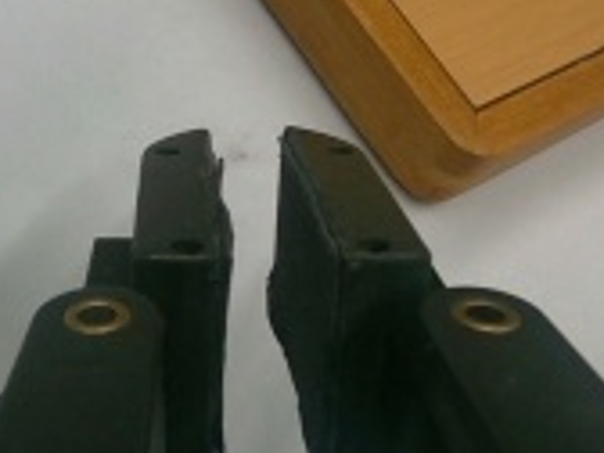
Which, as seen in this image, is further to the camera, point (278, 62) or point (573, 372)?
point (278, 62)

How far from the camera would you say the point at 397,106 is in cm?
14.7

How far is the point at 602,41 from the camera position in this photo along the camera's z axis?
165 millimetres

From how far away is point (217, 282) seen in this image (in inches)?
3.20

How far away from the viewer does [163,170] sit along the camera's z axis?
10.0 cm

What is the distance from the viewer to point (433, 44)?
149 millimetres

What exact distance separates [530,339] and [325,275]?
0.072 ft

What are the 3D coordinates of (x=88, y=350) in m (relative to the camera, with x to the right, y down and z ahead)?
(-0.020, 0.011, 0.069)

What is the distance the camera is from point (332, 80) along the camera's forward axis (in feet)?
0.517

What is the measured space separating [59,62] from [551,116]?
0.092m

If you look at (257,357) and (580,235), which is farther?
(580,235)

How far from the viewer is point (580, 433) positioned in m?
0.064

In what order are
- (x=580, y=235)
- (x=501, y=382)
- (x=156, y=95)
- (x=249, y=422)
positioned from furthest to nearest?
(x=580, y=235), (x=156, y=95), (x=249, y=422), (x=501, y=382)

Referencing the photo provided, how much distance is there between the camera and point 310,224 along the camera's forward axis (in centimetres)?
9.3

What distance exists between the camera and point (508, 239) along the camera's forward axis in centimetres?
16.2

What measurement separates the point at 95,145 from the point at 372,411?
0.078 metres

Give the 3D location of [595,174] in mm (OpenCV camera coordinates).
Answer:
(62, -11, 178)

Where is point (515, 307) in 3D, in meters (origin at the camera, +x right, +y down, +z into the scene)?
(0.021, 0.008, 0.081)

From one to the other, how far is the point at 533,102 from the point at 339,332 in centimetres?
8.5

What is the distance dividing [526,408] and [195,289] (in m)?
0.034

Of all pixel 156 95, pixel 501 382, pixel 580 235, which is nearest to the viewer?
pixel 501 382

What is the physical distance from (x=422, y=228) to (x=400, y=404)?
0.253 ft

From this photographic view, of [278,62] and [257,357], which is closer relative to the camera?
[257,357]
